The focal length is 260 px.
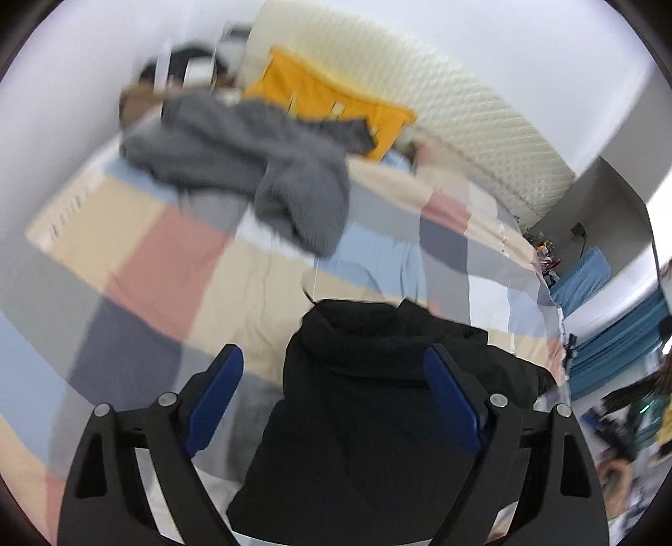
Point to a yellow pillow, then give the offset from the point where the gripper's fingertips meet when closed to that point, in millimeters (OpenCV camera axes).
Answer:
[332, 104], offset (-4, -680, 683)

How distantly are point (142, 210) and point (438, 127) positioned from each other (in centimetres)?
111.4

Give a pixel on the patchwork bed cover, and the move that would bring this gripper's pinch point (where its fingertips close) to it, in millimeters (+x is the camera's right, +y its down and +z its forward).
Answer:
(176, 251), offset (-279, -80, 268)

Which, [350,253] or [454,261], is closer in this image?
[350,253]

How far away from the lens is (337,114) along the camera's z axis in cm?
82.4

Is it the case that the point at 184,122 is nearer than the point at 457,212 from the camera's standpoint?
Yes

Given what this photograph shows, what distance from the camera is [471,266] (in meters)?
0.70

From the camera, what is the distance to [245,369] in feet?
1.10

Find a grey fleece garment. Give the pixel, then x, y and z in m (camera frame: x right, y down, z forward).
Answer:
[252, 164], at (-0.179, -0.251, 0.516)

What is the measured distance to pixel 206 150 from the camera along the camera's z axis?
0.48 metres

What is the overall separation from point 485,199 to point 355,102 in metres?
0.65

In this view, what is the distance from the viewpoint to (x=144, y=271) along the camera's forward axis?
350 mm

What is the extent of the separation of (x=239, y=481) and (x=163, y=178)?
1.880 feet

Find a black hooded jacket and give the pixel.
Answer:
(370, 402)

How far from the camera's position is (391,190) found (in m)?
0.71

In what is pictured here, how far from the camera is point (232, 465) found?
0.25 metres

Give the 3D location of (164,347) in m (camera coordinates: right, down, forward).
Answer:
(-0.235, 0.099, 0.297)

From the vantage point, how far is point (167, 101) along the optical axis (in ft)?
1.59

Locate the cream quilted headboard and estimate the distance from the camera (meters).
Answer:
(462, 121), 0.872 meters

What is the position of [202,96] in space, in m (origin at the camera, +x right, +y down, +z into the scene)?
(-0.345, -0.476, 0.493)

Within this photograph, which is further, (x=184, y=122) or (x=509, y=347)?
(x=509, y=347)

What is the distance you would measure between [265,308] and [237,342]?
79mm
